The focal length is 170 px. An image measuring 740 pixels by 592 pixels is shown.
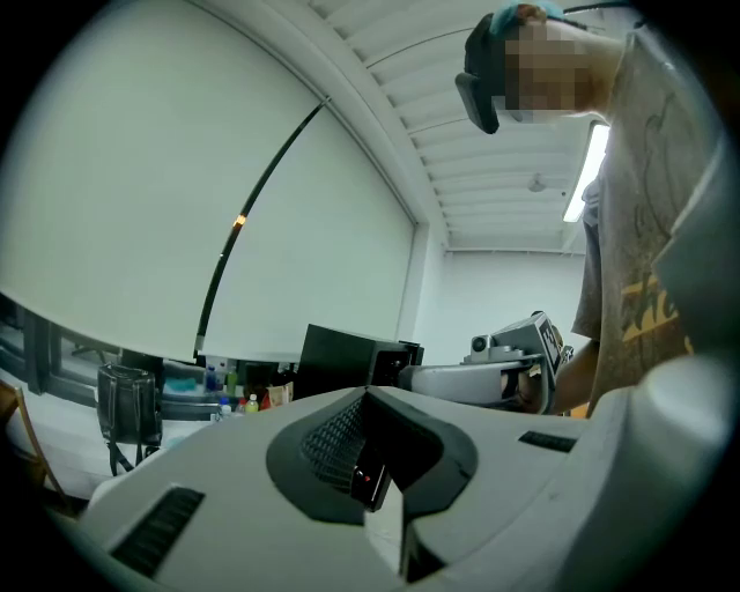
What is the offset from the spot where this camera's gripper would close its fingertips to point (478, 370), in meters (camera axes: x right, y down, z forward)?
(0.074, 0.003, 0.005)

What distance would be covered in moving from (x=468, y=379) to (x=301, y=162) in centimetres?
119.8

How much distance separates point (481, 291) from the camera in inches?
98.85

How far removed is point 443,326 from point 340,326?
197.6cm

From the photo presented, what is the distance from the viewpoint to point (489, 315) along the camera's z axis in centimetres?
237.4

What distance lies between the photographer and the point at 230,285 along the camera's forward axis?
0.64 meters

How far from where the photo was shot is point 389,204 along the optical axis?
162.9 centimetres

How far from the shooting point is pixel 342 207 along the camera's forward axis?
1136mm

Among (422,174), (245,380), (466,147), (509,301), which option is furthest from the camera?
(509,301)

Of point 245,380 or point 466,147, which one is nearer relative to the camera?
point 245,380

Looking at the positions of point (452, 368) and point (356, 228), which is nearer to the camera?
point (452, 368)

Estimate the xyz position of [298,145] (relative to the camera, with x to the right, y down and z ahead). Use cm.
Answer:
(-41.6, -88.4, 78.8)

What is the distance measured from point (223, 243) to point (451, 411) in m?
0.89

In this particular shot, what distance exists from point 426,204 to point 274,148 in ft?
5.64

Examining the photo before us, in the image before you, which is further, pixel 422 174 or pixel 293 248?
pixel 422 174

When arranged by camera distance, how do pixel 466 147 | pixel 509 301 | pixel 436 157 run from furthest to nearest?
1. pixel 509 301
2. pixel 436 157
3. pixel 466 147

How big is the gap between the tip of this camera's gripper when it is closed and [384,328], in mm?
1642

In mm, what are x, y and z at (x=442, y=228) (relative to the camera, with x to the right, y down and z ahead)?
(1081, -1025, 2422)

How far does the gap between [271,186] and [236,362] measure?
3.637 ft

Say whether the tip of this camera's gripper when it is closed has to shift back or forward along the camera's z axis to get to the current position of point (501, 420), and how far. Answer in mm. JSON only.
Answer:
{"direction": "back", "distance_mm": 61}

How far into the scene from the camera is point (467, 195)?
186.6cm

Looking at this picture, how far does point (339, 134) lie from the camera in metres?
1.01

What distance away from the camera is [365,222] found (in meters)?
1.35

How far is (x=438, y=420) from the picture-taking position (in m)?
0.06

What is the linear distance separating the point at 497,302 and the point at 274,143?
313.3 centimetres

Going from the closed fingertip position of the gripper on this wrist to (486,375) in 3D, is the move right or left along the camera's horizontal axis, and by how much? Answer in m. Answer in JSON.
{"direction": "right", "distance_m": 0.081}

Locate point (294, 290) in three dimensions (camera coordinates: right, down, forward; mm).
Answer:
(-412, -30, 903)
